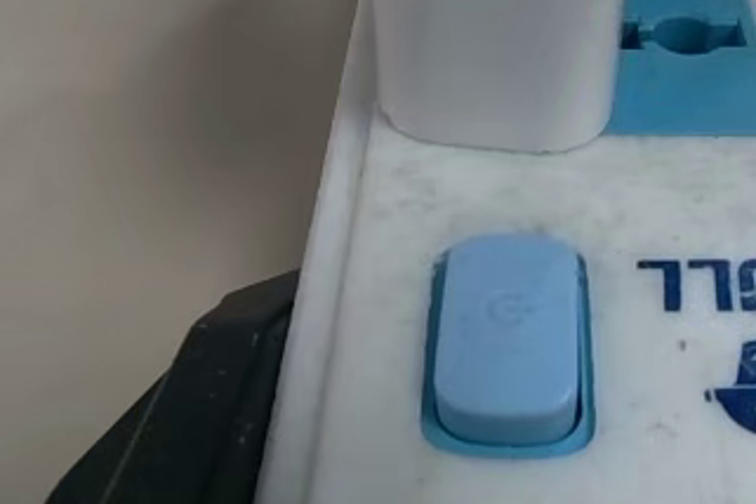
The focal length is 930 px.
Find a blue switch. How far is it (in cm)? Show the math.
Position in the image: (507, 392)
Edges: (429, 345), (587, 345)
Size in the image = 587 - 429 = 158 px
Actual size ~ 1.2 cm
Distance from the camera = focal length * actual size / size in the image = 930 * 1.2 / 158 = 7.1 cm
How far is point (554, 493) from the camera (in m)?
0.066
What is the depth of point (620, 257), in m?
0.080
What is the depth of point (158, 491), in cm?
6.4
